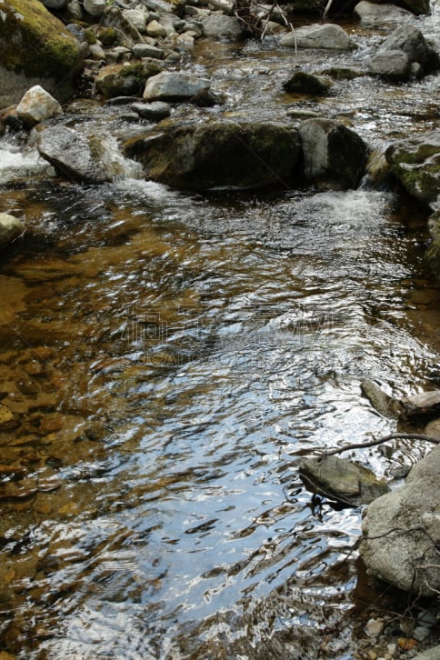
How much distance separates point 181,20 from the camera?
14487 millimetres

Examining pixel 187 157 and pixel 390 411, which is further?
pixel 187 157

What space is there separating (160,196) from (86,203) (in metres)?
0.83

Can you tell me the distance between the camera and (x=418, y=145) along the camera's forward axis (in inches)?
254

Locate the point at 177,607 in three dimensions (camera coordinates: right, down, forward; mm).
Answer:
(-177, 1166, 2567)

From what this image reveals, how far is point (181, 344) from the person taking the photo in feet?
14.5

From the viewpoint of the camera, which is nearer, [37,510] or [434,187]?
[37,510]

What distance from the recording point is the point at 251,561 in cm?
274

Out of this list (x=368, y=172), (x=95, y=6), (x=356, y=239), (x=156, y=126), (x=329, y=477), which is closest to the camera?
(x=329, y=477)

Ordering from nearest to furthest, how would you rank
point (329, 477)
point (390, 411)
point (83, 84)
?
point (329, 477) < point (390, 411) < point (83, 84)

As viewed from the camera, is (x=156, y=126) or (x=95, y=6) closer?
(x=156, y=126)

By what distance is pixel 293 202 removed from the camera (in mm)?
6744

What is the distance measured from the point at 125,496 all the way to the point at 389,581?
136 centimetres

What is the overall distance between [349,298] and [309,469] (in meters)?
2.11

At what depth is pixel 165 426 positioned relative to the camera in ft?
11.9

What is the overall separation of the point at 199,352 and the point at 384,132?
500 cm

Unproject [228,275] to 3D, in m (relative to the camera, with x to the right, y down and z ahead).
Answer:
(0.08, -0.47, 5.31)

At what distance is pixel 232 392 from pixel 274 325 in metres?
0.88

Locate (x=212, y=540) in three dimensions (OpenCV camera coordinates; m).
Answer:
(-0.04, 0.99, 2.87)

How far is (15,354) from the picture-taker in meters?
4.35

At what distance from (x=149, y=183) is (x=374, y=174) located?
262cm

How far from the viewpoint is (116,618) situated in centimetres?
253

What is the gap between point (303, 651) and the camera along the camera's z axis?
2343 mm
